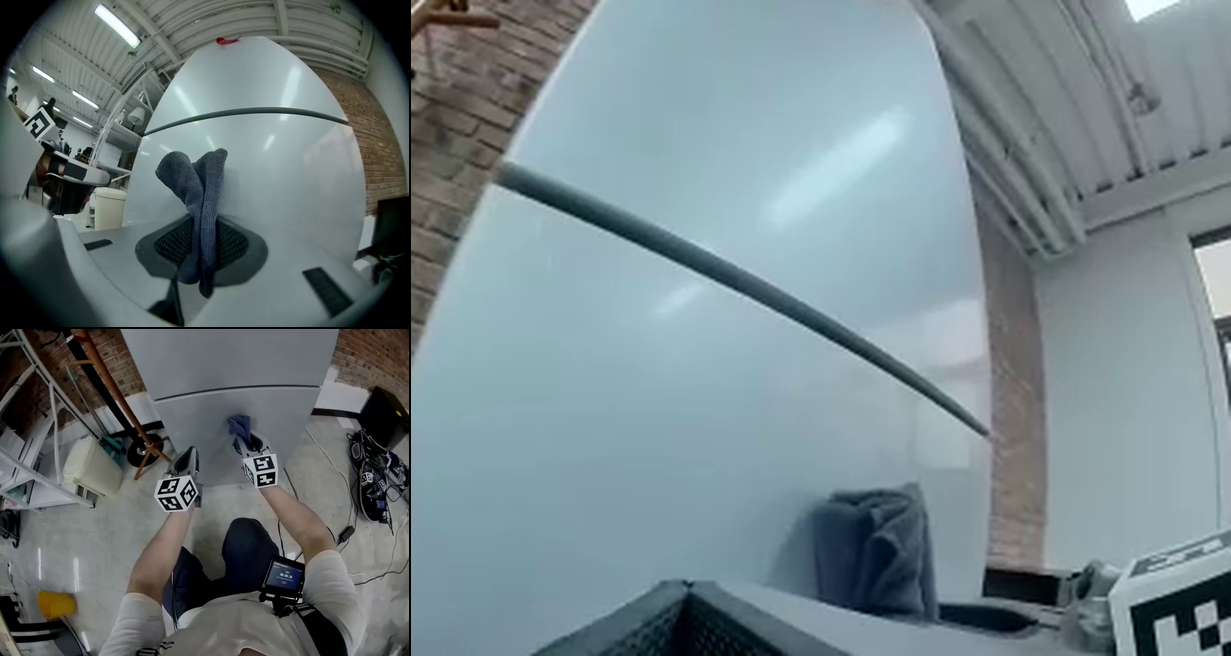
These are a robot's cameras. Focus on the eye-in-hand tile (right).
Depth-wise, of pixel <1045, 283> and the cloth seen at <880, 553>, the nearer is the cloth seen at <880, 553>.
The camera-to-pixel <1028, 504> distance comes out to 7.6 feet.
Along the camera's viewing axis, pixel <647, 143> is 0.7 feet out.
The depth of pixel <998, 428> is 6.9 feet.
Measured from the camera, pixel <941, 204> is 1.7 feet away.
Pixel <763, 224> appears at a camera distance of 0.8 feet.
